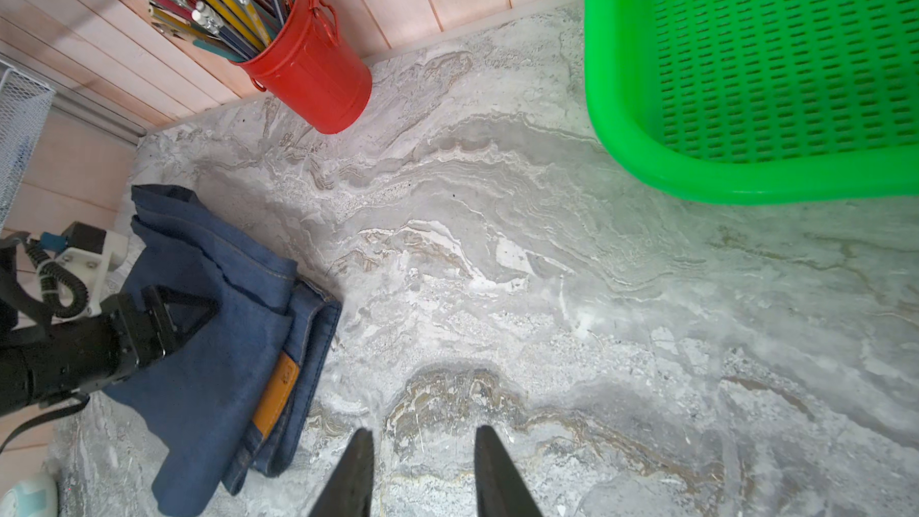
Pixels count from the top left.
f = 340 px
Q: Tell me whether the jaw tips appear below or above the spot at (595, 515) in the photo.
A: Above.
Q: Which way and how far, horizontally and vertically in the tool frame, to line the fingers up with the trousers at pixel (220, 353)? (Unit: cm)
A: Left: 19.8 centimeters / down: 15.6 centimeters.
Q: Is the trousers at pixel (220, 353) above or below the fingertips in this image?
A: Above.
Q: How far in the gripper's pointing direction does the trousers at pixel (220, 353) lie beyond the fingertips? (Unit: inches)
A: 8.1 inches.
